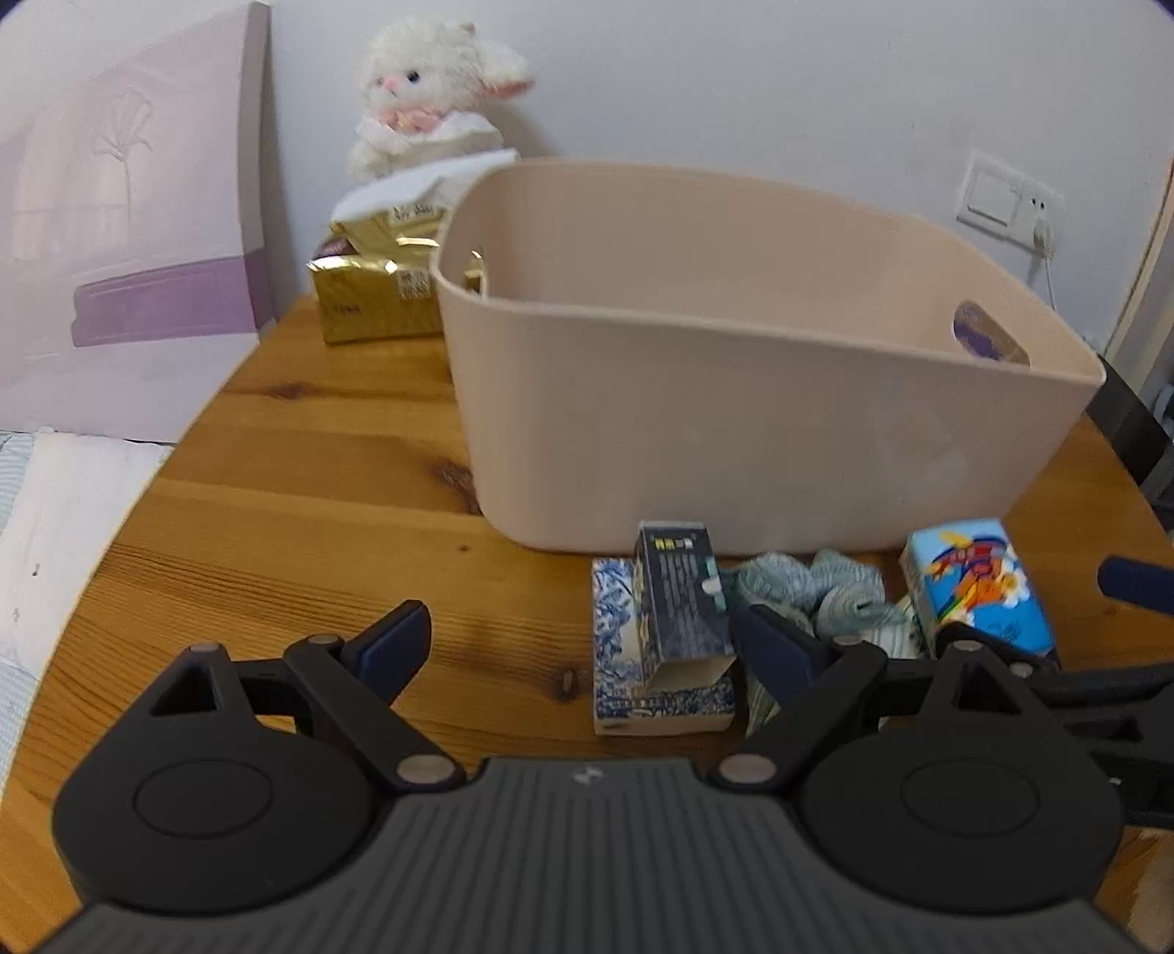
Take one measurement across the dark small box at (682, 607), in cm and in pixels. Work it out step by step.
True span ~ 5.6 cm
Endpoints: (674, 522), (690, 688)
Span in the image = sqrt((690 - 674)**2 + (688 - 522)**2) = 167 px
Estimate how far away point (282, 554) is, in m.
0.223
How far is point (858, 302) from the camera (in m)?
0.341
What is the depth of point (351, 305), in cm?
32.7
